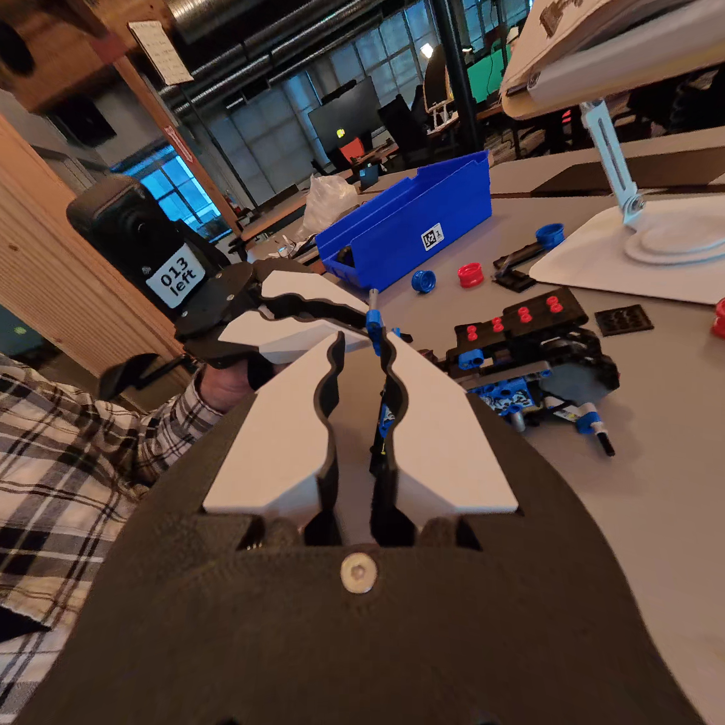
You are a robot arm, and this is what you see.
Prompt: Give me the depth of point (347, 448). Answer in m. Leave out the unit.
Response: 0.295

Prompt: Quick one: point (292, 11) or point (104, 551), which is farther out from the camera?
Response: point (292, 11)

Prompt: Check which of point (559, 265) and point (691, 370) is farther from the camera.
Response: point (559, 265)

Prompt: Assess if point (126, 185) is at a larger distance from the camera than point (362, 575).
Response: Yes.

Prompt: Let me check the distance from point (347, 448) to point (126, 185). Answer in m. Leave out the unit.
Response: 0.250

Prompt: How far apart are point (691, 370) and point (362, 575) in real space, point to point, in m? Leave out the unit.
Response: 0.268

